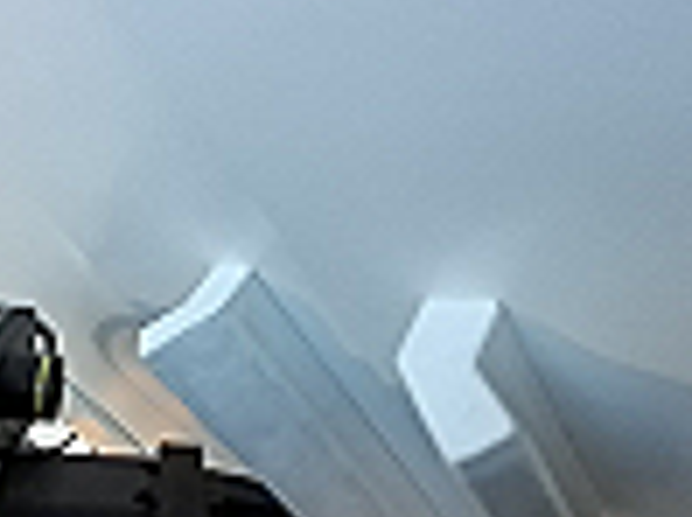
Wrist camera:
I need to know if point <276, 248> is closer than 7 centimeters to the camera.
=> no
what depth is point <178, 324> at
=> approx. 13 centimeters
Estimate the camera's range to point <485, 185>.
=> approx. 9 centimeters
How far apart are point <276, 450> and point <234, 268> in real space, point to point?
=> approx. 5 centimeters
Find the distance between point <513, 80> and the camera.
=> approx. 8 centimeters
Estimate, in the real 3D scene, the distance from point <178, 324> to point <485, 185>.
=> approx. 8 centimeters
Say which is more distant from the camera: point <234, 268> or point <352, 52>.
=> point <234, 268>
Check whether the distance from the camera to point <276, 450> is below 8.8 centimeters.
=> no
